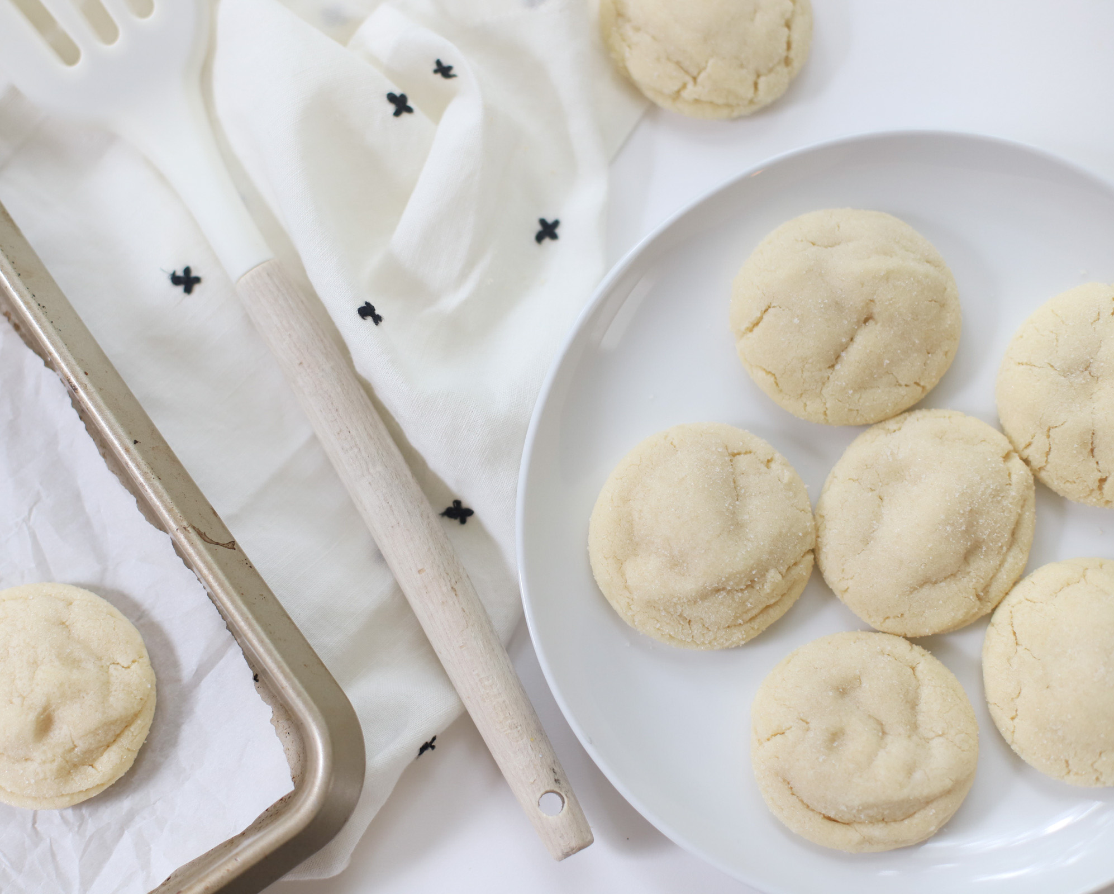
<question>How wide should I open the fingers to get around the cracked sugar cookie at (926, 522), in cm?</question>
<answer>7.0 centimeters</answer>
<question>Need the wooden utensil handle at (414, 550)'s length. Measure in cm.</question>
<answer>21.2 centimeters</answer>
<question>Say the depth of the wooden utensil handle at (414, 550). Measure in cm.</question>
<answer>36.0 centimeters</answer>
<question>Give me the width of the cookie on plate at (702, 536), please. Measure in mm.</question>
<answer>69 millimeters</answer>
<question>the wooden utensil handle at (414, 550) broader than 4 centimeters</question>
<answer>No</answer>
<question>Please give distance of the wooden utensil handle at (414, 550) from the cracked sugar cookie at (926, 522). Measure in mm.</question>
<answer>158 millimeters</answer>
